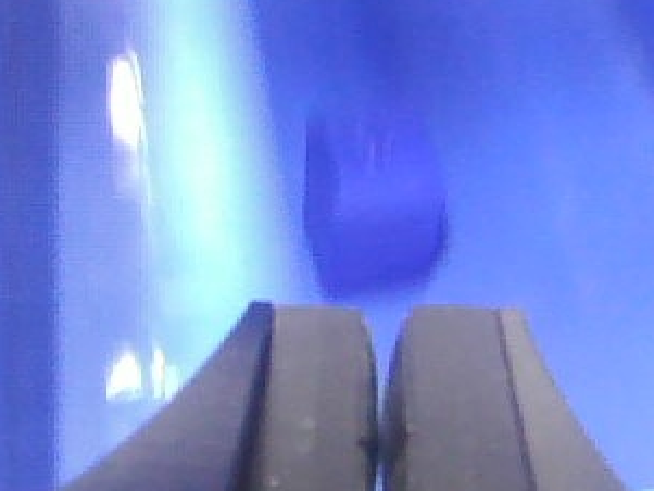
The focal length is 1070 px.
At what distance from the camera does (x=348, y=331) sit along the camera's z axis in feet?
0.38

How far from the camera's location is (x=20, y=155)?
1.563ft

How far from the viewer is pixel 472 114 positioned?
0.51 meters

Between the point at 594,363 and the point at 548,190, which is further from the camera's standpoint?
the point at 548,190

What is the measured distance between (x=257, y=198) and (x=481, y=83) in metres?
0.13

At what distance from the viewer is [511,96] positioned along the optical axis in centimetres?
52.0

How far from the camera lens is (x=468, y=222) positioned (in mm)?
476

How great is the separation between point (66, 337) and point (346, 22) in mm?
219

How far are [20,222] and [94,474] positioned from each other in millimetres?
389

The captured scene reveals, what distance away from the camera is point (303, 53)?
0.53 m

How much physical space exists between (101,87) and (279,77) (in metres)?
0.09

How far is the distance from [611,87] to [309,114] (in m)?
0.15

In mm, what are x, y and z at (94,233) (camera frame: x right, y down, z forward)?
(-99, -5, 466)

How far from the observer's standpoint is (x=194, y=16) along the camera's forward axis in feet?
1.79

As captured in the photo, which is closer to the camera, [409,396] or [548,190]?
[409,396]

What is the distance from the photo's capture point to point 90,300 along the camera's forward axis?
447 millimetres

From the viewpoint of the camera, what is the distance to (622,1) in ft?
1.76

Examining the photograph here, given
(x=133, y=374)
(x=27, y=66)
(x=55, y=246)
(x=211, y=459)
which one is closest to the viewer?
(x=211, y=459)

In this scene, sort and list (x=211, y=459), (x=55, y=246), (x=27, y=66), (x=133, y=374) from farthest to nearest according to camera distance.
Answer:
(x=27, y=66)
(x=55, y=246)
(x=133, y=374)
(x=211, y=459)

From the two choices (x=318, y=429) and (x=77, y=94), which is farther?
(x=77, y=94)

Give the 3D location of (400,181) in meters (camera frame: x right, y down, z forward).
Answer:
(0.028, -0.024, 0.399)

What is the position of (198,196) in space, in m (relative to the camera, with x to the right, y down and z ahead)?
(-0.057, -0.022, 0.480)

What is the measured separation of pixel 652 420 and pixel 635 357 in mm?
27
